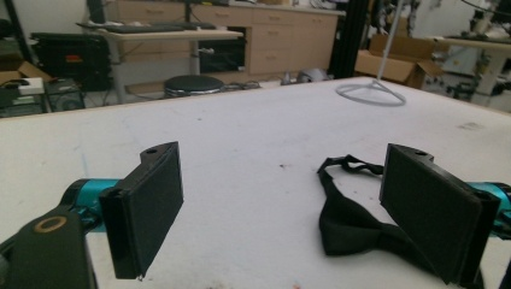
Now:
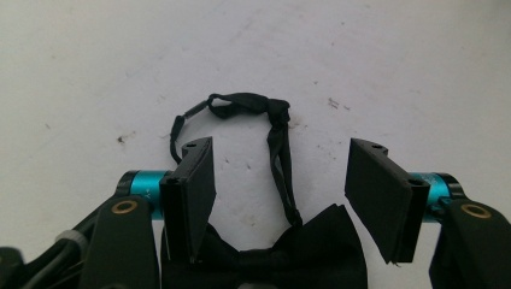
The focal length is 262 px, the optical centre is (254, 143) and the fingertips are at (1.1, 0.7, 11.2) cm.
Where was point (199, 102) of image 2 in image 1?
[337, 159]
